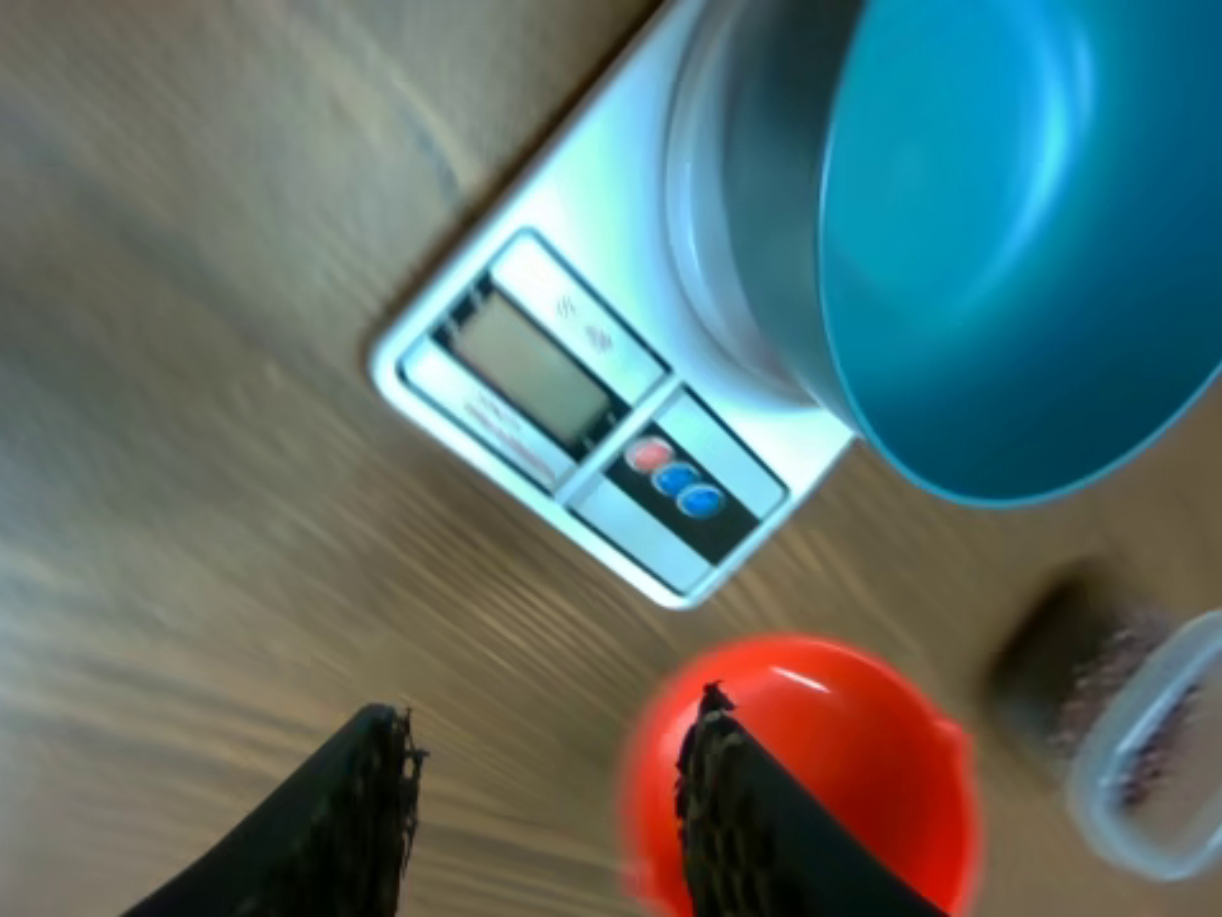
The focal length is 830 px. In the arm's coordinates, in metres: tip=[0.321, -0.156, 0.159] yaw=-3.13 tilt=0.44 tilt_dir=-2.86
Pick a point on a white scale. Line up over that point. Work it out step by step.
White scale: at (574, 357)
Where the gripper would land: (314, 396)
Error right in the image ≈ 0.072 m
Error up in the image ≈ 0.010 m
Image right, in the arm's axes = (cos(yaw), sin(yaw)) = (cos(-3.13), sin(-3.13)) = (-1.000, -0.012)
Image up, in the arm's axes = (-sin(yaw), cos(yaw)) = (0.012, -1.000)
Move = error right · image right + error up · image up = 0.072 · (-1.000, -0.012) + 0.010 · (0.012, -1.000) = (-0.072, -0.011) m
New position = tip + move = (0.321, -0.156) + (-0.072, -0.011) = (0.249, -0.167) m
Length of the move = √((-0.072)² + (-0.011)²) = 0.073 m
Lined up before the move (within 0.02 m)? 0.073 ≥ 0.02, so no
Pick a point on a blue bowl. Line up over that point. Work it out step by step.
Blue bowl: at (1083, 143)
Where the gripper would land: (314, 396)
Error right in the image ≈ 0.228 m
Error up in the image ≈ 0.072 m
Image right, in the arm's axes = (cos(yaw), sin(yaw)) = (cos(-3.13), sin(-3.13)) = (-1.000, -0.012)
Image up, in the arm's axes = (-sin(yaw), cos(yaw)) = (0.012, -1.000)
Move = error right · image right + error up · image up = 0.228 · (-1.000, -0.012) + 0.072 · (0.012, -1.000) = (-0.227, -0.075) m
New position = tip + move = (0.321, -0.156) + (-0.227, -0.075) = (0.094, -0.231) m
Length of the move = √((-0.227)² + (-0.075)²) = 0.239 m
Lined up before the move (within 0.02 m)? 0.239 ≥ 0.02, so no
